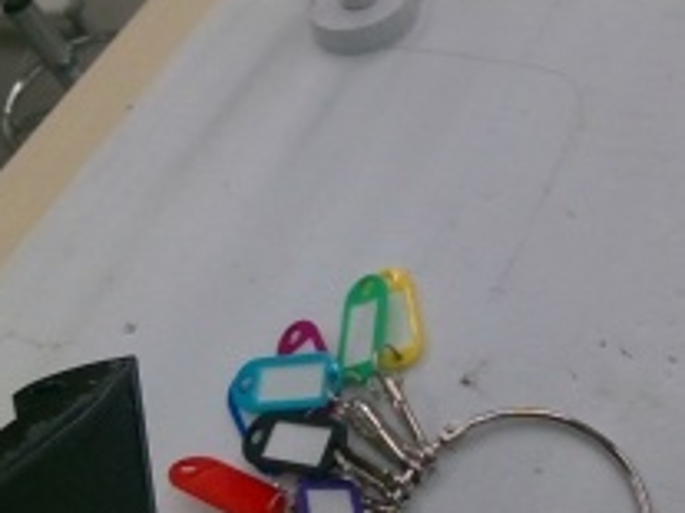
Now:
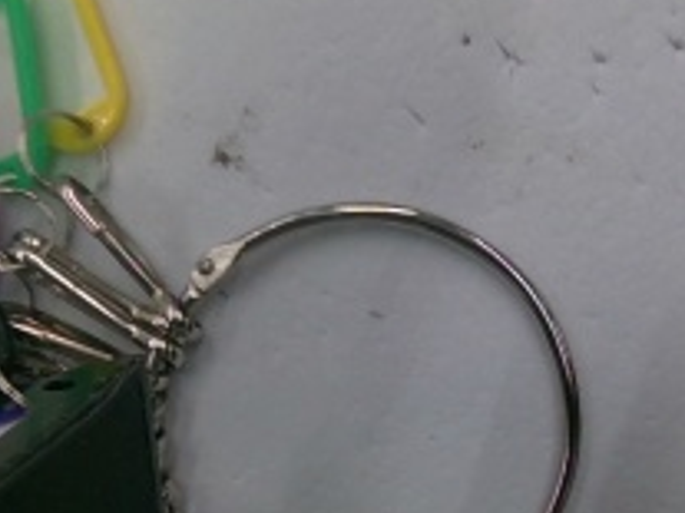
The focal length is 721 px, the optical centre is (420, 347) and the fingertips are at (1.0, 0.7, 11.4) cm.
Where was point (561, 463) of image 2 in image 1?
out of view
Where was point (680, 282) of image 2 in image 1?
out of view
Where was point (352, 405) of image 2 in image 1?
out of view
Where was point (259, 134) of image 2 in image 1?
[488, 373]
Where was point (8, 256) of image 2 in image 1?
[350, 405]
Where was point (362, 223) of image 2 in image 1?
[536, 421]
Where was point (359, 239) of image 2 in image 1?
[533, 431]
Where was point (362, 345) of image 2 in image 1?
[527, 487]
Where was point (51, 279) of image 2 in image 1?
[366, 423]
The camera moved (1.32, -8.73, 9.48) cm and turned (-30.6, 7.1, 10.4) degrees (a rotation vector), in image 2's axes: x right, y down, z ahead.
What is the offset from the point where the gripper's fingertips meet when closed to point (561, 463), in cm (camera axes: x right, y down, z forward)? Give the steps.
Same point in image 1: out of view, so can't triangulate
Estimated depth ≈ 13.5 cm
Right of the camera = (x − centre x) × depth ÷ focal length = (561 − 420) × 13.5 ÷ 721 = 2.6 cm
Down from the camera = (y − centre y) × depth ÷ focal length = (463 − 347) × 13.5 ÷ 721 = 2.2 cm
From the fingertips = (right, down, depth) − fingertips = (2.6, 2.2, 13.5) − (1.0, 0.7, 11.4) = (1.6, 1.5, 2.1) cm
Would closing now pinch that exact spot? no
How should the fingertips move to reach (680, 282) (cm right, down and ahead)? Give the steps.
Same point in image 1: out of view, so can't triangulate
Estimated depth ≈ 13.1 cm
Right of the camera = (x − centre x) × depth ÷ focal length = (680 − 420) × 13.1 ÷ 721 = 4.7 cm
Down from the camera = (y − centre y) × depth ÷ focal length = (282 − 347) × 13.1 ÷ 721 = -1.2 cm
From the fingertips = (right, down, depth) − fingertips = (4.7, -1.2, 13.1) − (1.0, 0.7, 11.4) = (3.7, -1.9, 1.7) cm
Would closing now pinch that exact spot? no
